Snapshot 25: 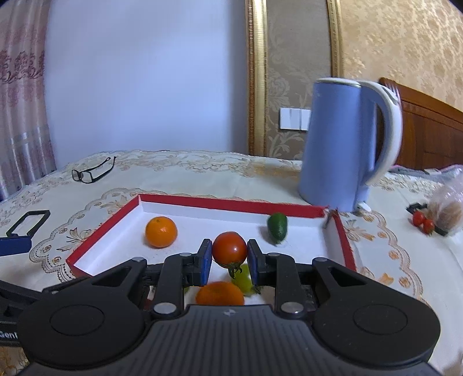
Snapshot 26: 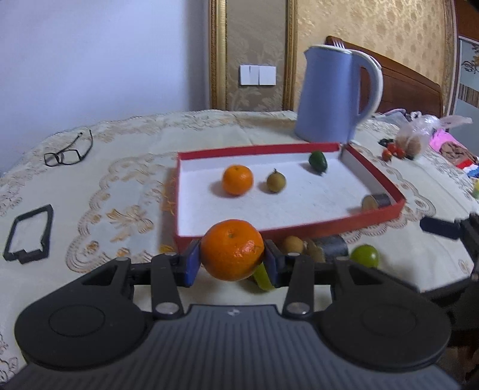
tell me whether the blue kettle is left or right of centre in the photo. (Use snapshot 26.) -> right
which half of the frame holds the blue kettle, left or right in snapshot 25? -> right
